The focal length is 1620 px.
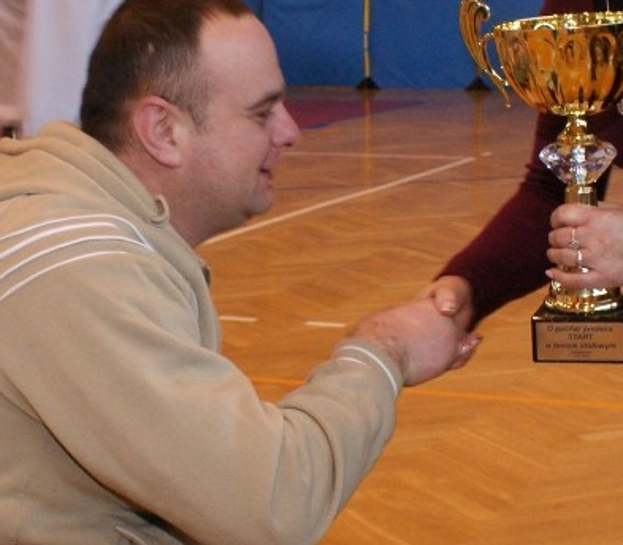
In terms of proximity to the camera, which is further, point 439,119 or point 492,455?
point 439,119

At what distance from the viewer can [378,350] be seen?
5.56 ft

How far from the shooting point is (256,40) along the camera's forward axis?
1.72 meters

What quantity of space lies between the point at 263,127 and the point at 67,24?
5.97ft

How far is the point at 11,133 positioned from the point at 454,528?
1313mm

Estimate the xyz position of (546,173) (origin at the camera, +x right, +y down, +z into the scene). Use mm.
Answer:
(304, -129, 2089)

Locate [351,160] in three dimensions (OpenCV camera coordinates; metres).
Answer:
(0.25, -0.71, 10.34)

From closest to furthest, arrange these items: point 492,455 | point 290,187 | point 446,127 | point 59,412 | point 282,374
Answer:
point 59,412
point 492,455
point 282,374
point 290,187
point 446,127

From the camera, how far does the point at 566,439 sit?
4.26 meters

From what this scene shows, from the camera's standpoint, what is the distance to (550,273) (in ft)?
5.90

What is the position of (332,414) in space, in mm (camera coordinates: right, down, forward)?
(20, 137, 1559)

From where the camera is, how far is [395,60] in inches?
614

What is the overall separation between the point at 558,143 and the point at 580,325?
22 centimetres

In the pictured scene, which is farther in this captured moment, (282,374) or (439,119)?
(439,119)

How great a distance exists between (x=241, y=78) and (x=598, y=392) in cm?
323

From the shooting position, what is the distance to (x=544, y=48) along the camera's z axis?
1.82 m

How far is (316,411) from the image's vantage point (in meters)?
1.56

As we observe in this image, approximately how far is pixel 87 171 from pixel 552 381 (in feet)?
11.3

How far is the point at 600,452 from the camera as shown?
4138 millimetres

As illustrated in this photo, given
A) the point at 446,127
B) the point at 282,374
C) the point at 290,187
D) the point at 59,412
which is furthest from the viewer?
the point at 446,127

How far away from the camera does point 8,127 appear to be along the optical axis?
11.7ft

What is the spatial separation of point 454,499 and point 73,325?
8.12ft

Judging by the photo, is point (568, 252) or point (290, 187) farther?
point (290, 187)
